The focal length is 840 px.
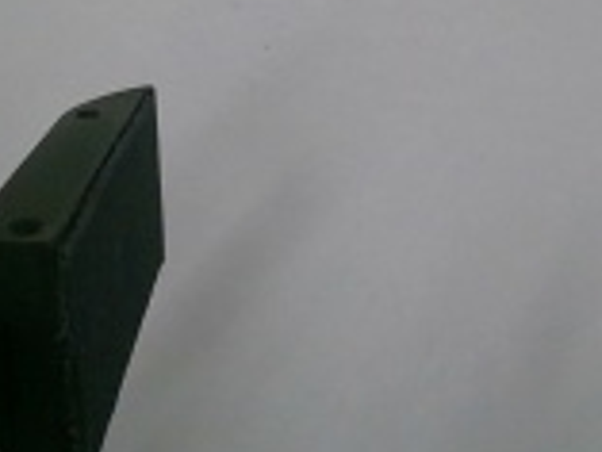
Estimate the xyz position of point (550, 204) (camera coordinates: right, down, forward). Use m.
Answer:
(0.052, -0.005, 0.173)

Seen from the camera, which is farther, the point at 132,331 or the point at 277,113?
the point at 277,113

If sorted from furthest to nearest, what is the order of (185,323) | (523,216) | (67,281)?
(523,216)
(185,323)
(67,281)

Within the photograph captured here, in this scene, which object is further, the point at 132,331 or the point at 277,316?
the point at 277,316

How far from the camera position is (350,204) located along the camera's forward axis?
163mm

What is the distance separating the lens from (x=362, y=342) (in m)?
0.155

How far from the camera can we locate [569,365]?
0.163 m

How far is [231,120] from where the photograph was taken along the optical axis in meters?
0.163

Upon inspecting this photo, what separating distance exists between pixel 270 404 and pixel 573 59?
10.4 cm

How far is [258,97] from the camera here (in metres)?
0.166

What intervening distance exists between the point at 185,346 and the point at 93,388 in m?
0.068

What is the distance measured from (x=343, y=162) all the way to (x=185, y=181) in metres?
0.031

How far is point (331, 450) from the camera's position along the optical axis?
148 mm

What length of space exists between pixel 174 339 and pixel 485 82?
8.6 cm

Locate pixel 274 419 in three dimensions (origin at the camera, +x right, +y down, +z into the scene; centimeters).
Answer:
(-0.5, 3.3, 14.7)

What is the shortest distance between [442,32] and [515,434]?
8.5 centimetres

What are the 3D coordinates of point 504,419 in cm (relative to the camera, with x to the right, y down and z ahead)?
(3.7, 3.5, 15.7)

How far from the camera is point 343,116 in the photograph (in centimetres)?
16.9

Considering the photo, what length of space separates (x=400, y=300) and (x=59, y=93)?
75 millimetres

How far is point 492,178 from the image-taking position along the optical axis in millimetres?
172

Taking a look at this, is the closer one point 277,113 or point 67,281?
point 67,281

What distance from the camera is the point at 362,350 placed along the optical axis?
0.155 metres

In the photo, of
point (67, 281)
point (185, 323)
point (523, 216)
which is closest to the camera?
point (67, 281)
